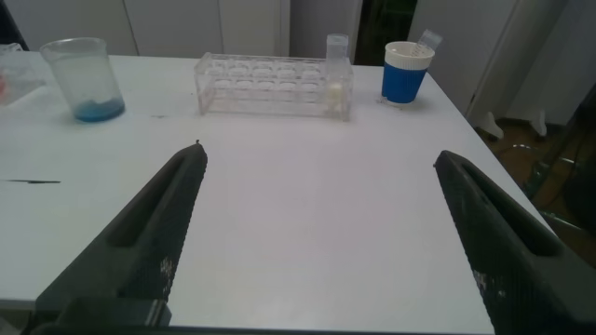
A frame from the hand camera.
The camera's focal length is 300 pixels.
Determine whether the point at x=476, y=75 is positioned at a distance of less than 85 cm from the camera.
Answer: No.
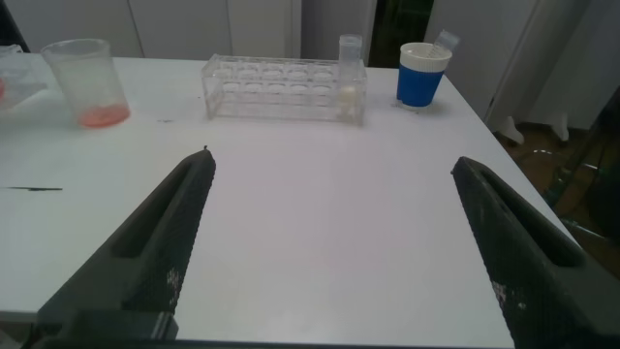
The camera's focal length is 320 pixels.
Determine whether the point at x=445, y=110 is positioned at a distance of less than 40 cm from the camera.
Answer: No.
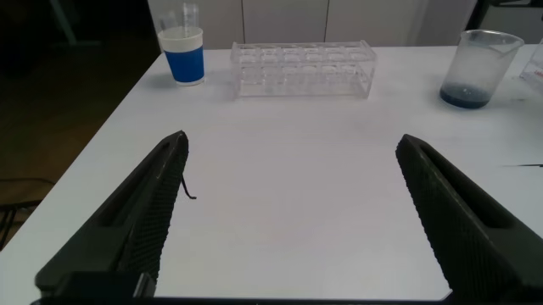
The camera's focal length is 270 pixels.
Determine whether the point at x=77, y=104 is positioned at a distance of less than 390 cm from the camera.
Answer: Yes.
